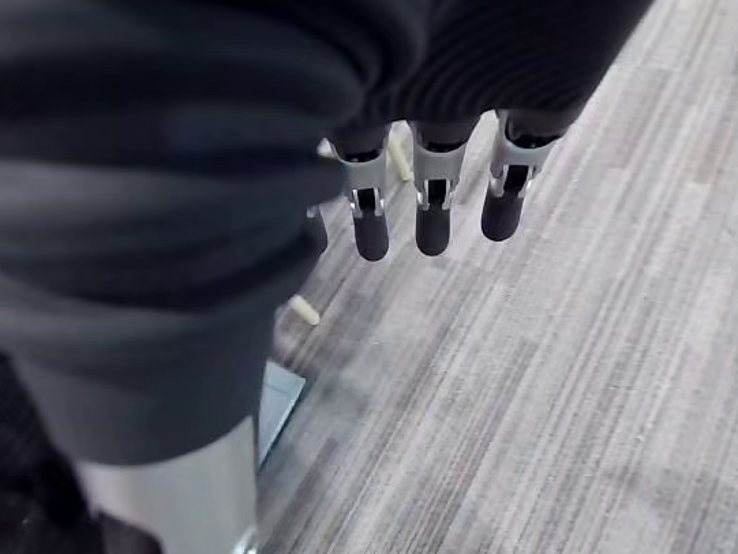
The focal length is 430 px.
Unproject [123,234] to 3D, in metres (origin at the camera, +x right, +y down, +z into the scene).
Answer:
(-0.030, -0.005, 0.053)

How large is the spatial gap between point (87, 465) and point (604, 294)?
0.672 meters

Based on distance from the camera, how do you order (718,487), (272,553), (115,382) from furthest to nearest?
(272,553) → (718,487) → (115,382)

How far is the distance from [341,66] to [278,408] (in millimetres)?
637

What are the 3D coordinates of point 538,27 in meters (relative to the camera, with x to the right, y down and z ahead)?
(0.026, -0.038, 0.069)

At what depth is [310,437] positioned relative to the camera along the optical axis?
25.92 inches

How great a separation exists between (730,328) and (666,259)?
4.70 inches

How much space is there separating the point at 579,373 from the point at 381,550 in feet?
1.147

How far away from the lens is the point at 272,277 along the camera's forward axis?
67 millimetres

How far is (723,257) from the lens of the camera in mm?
594

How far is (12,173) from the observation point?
0.159 ft

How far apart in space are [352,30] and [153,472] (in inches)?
2.93

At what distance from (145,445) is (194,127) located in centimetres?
5.0

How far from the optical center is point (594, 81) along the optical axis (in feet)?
0.277

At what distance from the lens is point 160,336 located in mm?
59

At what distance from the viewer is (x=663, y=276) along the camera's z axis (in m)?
0.606

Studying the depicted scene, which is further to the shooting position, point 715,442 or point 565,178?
point 565,178

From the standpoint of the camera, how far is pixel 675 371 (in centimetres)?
53.8

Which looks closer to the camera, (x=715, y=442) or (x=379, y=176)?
(x=379, y=176)

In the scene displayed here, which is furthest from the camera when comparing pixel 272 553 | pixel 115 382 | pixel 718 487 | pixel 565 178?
pixel 565 178

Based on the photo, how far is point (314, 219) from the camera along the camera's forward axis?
0.243ft

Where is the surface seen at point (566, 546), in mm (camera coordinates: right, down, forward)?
(226, 308, 481)

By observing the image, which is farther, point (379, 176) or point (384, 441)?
point (384, 441)
